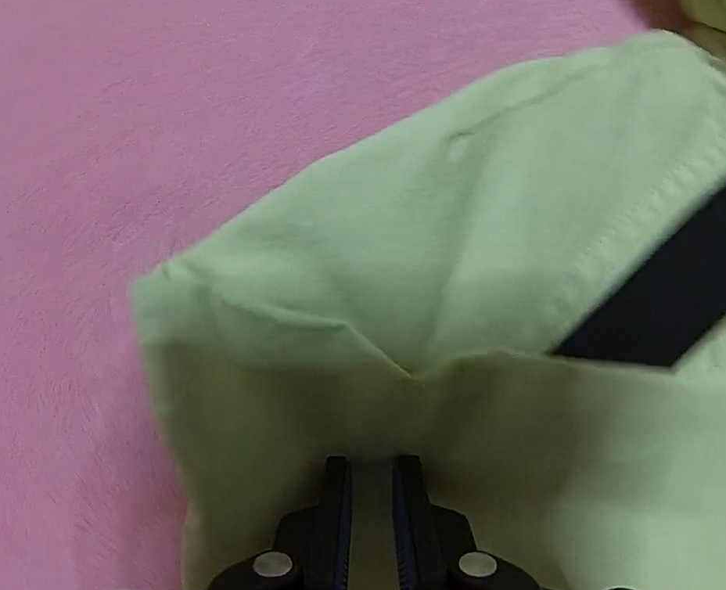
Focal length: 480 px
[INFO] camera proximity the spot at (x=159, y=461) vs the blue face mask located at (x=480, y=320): No blue face mask visible
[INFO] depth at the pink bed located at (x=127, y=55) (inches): 4.8
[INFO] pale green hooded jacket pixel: (x=518, y=228)
